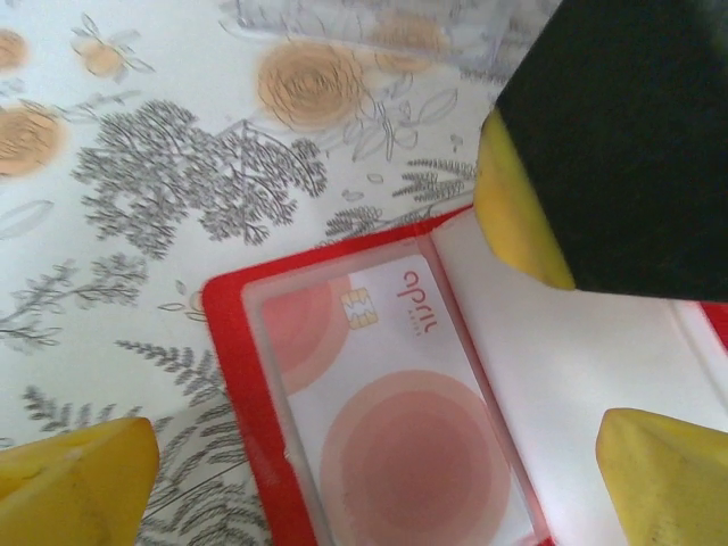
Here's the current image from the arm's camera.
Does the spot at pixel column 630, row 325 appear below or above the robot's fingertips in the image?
above
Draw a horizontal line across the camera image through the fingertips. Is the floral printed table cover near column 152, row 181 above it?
yes
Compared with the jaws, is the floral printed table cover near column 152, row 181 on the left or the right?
left
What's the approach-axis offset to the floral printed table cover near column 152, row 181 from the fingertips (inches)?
3.2in
